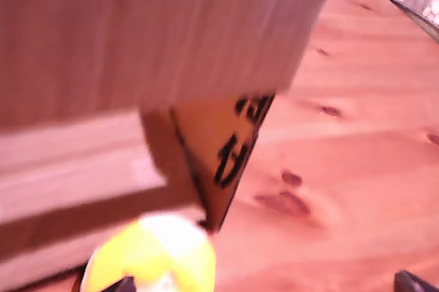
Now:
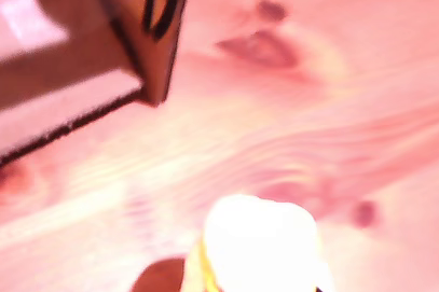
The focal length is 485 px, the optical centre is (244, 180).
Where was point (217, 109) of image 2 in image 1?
[253, 239]
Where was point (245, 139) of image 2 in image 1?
[273, 261]
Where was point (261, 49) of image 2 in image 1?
[284, 202]
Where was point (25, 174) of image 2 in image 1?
hidden
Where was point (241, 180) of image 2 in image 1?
[269, 288]
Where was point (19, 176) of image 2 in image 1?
hidden
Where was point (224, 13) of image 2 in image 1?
[260, 178]
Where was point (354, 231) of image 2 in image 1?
out of view
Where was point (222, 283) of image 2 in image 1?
moved
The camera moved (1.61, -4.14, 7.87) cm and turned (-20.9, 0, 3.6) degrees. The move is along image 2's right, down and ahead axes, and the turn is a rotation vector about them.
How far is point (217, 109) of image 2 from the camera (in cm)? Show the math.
Same point in image 1: (253, 239)
Lens distortion: small
Corrected for the turn = (253, 239) rotated by (20.9, 0, -3.6) degrees = (251, 59)
Disparity in y = 59 − 109 = -50 px
Pixels from centre = 59 − 180 = -121 px
Depth = (focal length × move down − pixels from centre × move ahead) / disparity = (485 × (-4.14) − (-121) × 7.87) / (-50) = (-2007.9 − (-952.27)) / (-50) = -1055.63 / (-50) = 21.1 cm
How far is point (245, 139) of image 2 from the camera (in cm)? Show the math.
Same point in image 1: (273, 261)
Lens distortion: small
Corrected for the turn = (273, 261) rotated by (20.9, 0, -3.6) degrees = (273, 80)
Disparity in y = 80 − 139 = -59 px
Pixels from centre = 80 − 180 = -100 px
Depth = (focal length × move down − pixels from centre × move ahead) / disparity = (485 × (-4.14) − (-100) × 7.87) / (-59) = (-2007.9 − (-787)) / (-59) = -1220.9 / (-59) = 20.7 cm
